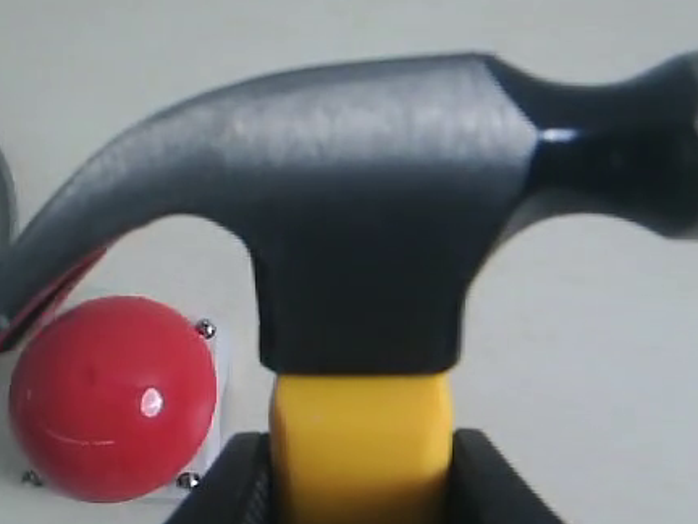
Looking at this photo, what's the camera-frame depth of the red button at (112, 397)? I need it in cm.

33.5

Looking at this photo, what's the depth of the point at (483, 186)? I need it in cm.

9.1

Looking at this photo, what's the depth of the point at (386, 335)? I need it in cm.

9.9

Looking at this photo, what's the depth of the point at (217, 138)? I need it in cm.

9.2

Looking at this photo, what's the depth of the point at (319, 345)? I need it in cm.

10.0

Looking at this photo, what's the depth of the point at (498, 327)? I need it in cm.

39.9

